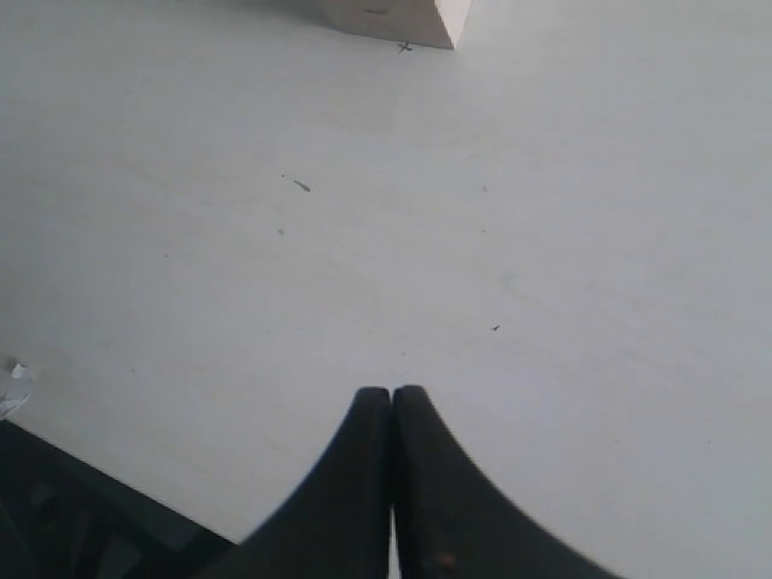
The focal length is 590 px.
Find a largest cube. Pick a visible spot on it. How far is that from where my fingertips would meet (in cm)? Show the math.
Where the fingertips would meet: pixel (391, 432), depth ≈ 12.0 cm
Largest cube: pixel (398, 19), depth ≈ 34.3 cm
Forward = object depth - fingertip depth = 34.3 - 12.0 = 22.3 cm
Right of the fingertips ≈ 0.7 cm
Down from the fingertips ≈ -17.5 cm
Distance = √(forward² + right² + down²) = √(22.3² + 0.7² + (-17.5)²) = 28.4 cm
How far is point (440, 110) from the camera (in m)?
0.355
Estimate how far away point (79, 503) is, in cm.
50.7
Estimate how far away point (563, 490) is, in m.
0.301
